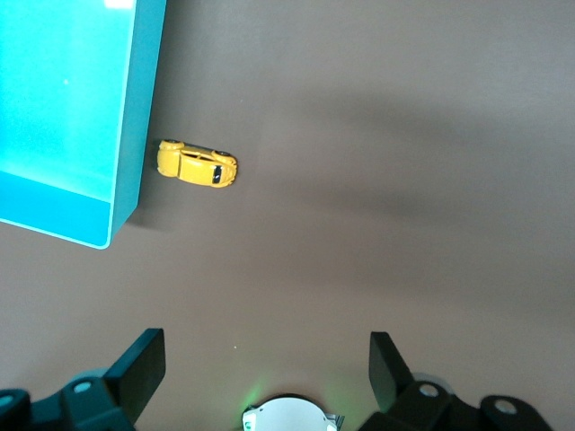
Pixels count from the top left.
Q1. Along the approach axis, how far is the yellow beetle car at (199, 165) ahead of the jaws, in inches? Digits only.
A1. 11.6

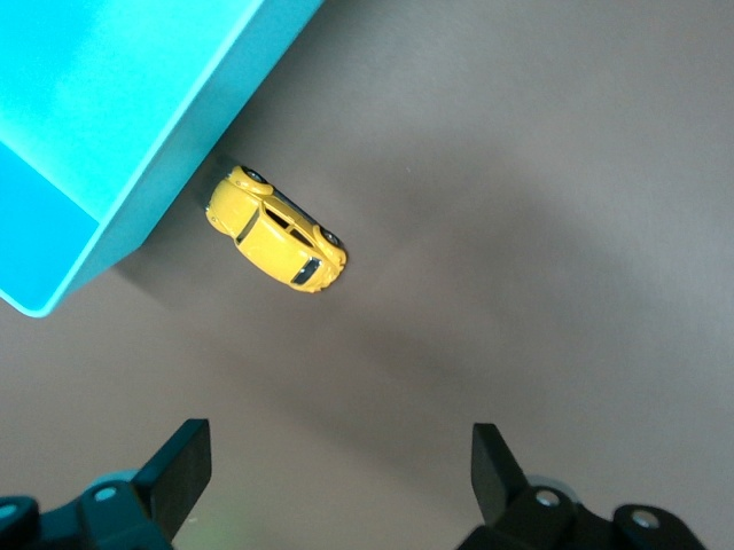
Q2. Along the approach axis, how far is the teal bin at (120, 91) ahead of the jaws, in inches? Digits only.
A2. 6.4

